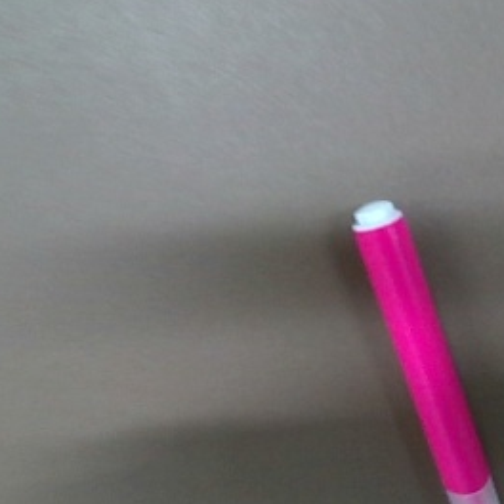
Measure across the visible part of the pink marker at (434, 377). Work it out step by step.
Physical size ≈ 1.6 cm
Edge pixels: (407, 387), (456, 370)
Apparent size = √((456 − 407)² + (387 − 370)²) = 52 px
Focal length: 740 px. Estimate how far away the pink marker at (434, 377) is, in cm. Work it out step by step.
Depth = focal length × physical size ÷ apparent size = 740 × 1.6 ÷ 52 = 22.8 cm
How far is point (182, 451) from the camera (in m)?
0.24
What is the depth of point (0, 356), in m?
0.23
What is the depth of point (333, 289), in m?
0.23
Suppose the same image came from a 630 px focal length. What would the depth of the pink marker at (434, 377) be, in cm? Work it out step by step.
Depth = focal length × physical size ÷ apparent size = 630 × 1.6 ÷ 52 = 19.4 cm
